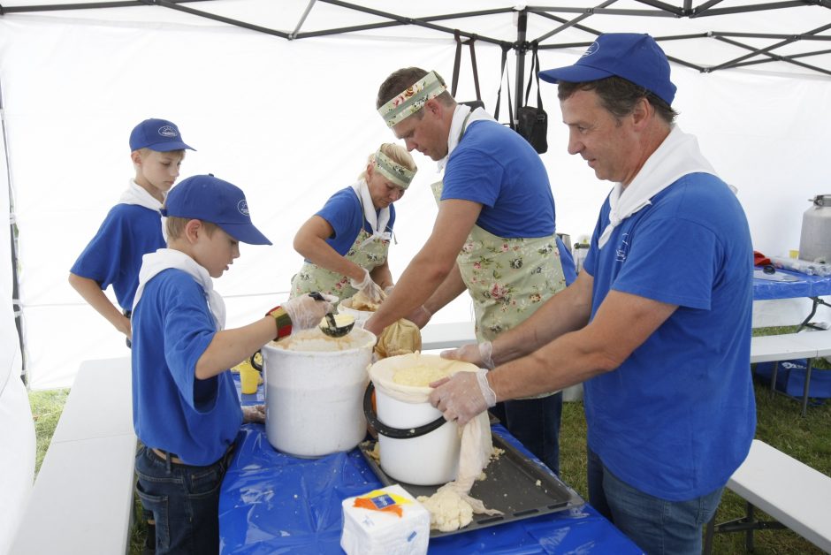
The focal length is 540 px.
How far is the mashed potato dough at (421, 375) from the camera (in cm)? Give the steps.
Endpoints: (393, 376), (448, 376)
Actual span: about 16.2 cm
Span in the image = 448 - 393 = 55 px
Distance from the camera = focal length * actual span / span in the image = 540 * 16.2 / 55 = 159.1 cm
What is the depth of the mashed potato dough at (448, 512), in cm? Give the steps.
Endpoints: (439, 488), (459, 529)
Actual span: about 11.3 cm
Span in the image = sqrt((459 - 439)^2 + (529 - 488)^2) = 46 px
Distance from the camera = focal length * actual span / span in the image = 540 * 11.3 / 46 = 132.7 cm
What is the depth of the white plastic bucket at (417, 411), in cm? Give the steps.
Endpoints: (422, 353), (422, 485)
Actual span: about 36.4 cm
Span in the image = 485 - 353 = 132 px
Distance from the camera = focal length * actual span / span in the image = 540 * 36.4 / 132 = 148.9 cm
